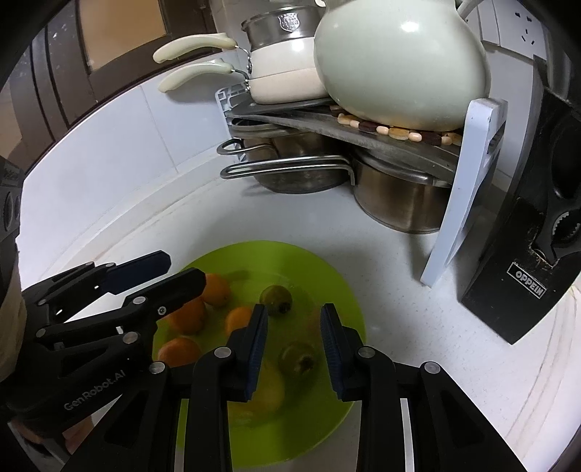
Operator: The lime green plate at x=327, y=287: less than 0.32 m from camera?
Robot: yes
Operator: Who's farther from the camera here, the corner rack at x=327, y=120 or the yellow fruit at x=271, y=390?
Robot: corner rack
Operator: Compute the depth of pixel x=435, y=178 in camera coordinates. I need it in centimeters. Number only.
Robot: 16.7
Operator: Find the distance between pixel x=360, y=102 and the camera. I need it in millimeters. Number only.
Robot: 135
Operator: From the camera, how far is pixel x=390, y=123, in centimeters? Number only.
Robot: 13.7
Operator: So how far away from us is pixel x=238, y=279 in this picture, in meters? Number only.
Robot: 0.233
